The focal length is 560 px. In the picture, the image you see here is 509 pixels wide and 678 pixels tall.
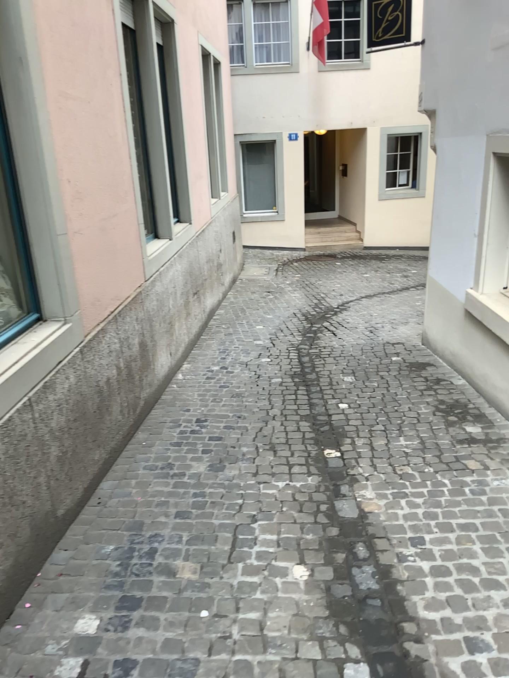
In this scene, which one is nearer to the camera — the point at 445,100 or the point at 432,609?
the point at 432,609

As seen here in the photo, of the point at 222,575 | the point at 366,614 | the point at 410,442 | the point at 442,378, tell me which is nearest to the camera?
the point at 366,614

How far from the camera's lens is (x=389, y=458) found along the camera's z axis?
136 inches

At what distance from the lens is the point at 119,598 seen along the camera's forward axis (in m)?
2.33

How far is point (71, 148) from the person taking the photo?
10.5 feet

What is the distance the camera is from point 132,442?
3803 mm

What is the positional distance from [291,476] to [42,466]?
4.65 ft

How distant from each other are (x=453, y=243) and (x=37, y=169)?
10.6 ft

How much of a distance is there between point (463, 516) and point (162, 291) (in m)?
3.03

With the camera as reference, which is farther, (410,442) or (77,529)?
(410,442)

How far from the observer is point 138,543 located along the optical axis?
270 cm

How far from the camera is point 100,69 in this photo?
3416 mm

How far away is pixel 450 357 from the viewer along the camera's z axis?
16.0 ft

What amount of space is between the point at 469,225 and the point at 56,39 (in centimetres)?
323

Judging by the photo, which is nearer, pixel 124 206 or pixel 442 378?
pixel 124 206

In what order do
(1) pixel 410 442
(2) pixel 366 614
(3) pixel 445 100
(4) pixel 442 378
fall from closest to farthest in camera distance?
(2) pixel 366 614, (1) pixel 410 442, (3) pixel 445 100, (4) pixel 442 378

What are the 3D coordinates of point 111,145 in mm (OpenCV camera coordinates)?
(-898, -1177, 3570)

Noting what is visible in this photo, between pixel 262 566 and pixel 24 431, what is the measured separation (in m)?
1.20

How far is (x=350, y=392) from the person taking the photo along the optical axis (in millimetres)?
4598

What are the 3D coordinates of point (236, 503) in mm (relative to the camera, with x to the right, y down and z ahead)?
(-94, 926, 3043)

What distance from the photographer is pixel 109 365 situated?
3.54 meters

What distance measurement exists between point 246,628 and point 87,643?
594 millimetres

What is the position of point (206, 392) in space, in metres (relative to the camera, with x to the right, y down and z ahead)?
(-0.39, 0.51, 4.75)
